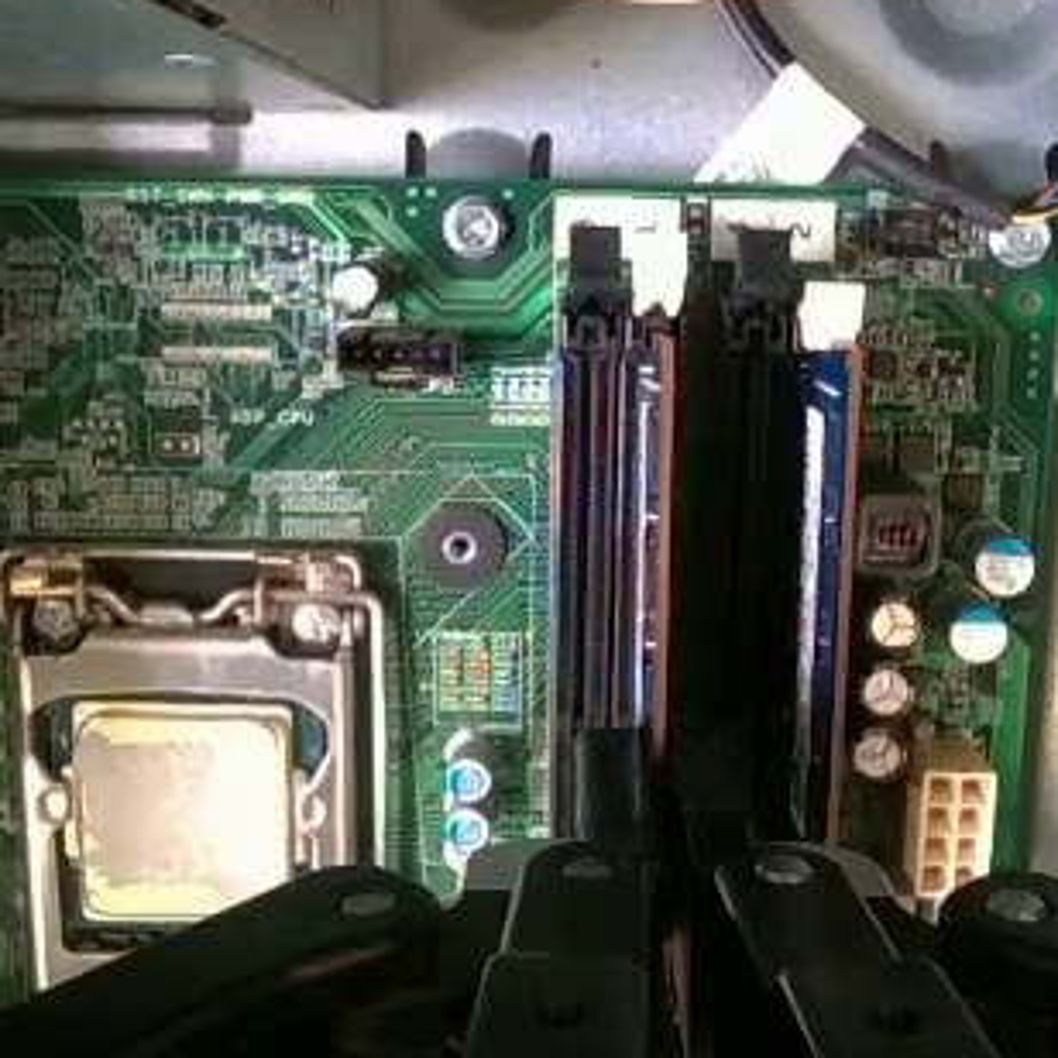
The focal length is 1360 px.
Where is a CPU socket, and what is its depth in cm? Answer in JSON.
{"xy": [200, 709], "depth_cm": 18.6}
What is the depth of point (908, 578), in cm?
18.1
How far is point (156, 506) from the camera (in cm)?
18.6
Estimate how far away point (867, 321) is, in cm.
18.2
